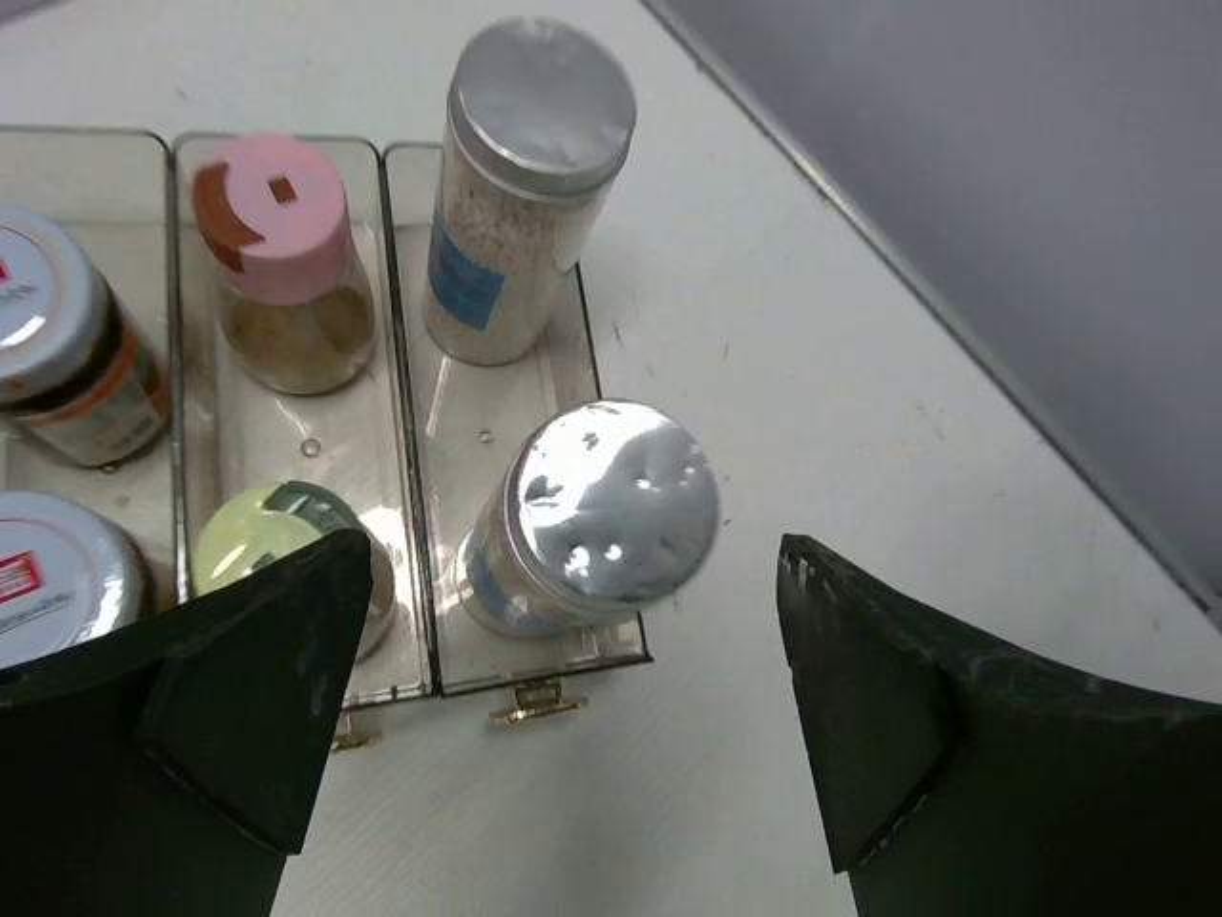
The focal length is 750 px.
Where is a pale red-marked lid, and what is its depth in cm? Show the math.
Pixel: (270, 199)
Edge pixels: (253, 135), (295, 302)
Size in pixels = sqrt((295 - 253)^2 + (302 - 135)^2) = 172 px
Actual size: about 5.4 cm
Depth = focal length * actual size / size in pixels = 750 * 5.4 / 172 = 23.5 cm
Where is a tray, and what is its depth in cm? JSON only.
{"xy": [249, 434], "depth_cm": 32.4}
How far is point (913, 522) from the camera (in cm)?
40.2
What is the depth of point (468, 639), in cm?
32.7
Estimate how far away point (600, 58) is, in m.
0.237
